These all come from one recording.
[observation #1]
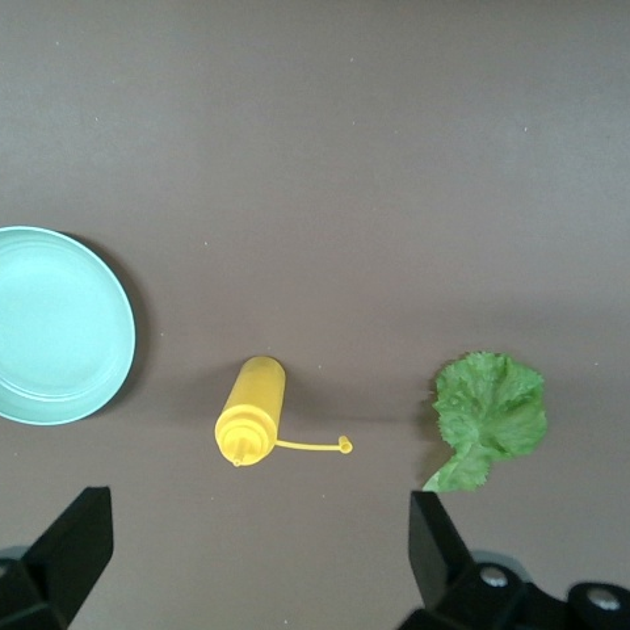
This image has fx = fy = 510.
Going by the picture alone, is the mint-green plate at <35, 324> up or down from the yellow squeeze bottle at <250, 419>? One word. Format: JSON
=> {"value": "up"}
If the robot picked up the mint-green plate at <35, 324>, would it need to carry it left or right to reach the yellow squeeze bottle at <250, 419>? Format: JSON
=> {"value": "right"}
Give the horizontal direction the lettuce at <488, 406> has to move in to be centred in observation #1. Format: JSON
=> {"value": "left"}
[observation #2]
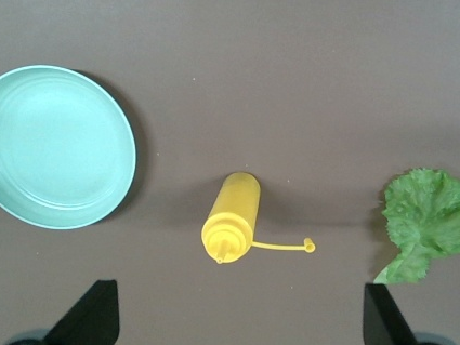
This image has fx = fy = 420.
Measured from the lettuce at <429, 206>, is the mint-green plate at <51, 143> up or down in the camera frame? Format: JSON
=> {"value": "up"}
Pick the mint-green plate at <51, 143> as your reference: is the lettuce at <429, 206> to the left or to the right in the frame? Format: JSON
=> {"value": "right"}
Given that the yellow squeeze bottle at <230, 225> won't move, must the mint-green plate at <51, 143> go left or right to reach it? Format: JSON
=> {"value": "right"}
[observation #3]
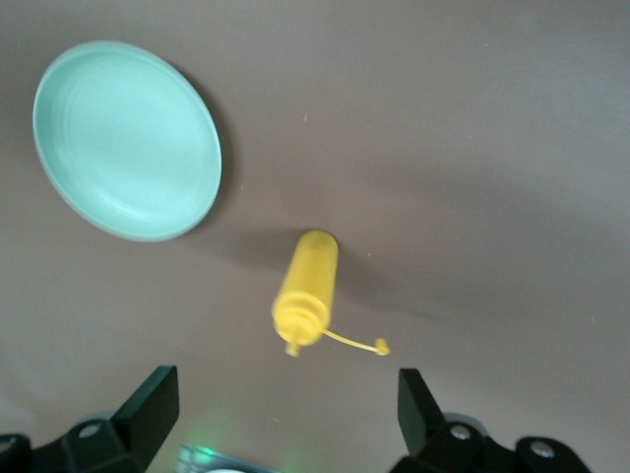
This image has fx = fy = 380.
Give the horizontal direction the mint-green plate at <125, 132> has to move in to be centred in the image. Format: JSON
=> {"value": "right"}
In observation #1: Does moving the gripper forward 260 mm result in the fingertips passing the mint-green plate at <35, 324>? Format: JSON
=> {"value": false}
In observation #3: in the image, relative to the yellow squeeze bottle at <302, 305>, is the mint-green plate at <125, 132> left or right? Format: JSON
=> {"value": "left"}
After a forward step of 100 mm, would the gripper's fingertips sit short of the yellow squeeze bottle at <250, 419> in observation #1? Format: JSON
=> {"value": true}
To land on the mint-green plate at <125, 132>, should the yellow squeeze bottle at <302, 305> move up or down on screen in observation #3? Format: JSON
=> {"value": "up"}
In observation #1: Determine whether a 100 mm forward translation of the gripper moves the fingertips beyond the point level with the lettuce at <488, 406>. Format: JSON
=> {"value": false}
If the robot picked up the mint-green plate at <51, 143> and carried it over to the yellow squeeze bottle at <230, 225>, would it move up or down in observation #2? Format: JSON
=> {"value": "down"}
